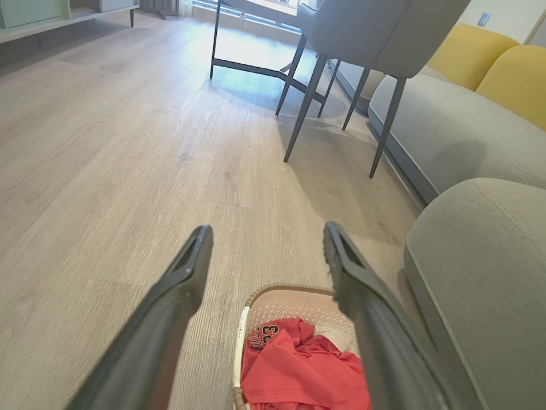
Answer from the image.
the spot at pixel (385,56) or the spot at pixel (247,321) nearer to camera
The spot at pixel (247,321) is in front.
Is the camera more than 200cm away from the spot at pixel (48,71)? (Y/N)
N.
Say whether the spot at pixel (26,72) sits closer to the lens than the spot at pixel (28,143) does. (Y/N)
N.
Compute the norm of the vector from the spot at pixel (48,71) to the spot at pixel (26,72). [cm] No need to be exact.
Around 9cm, point to point.
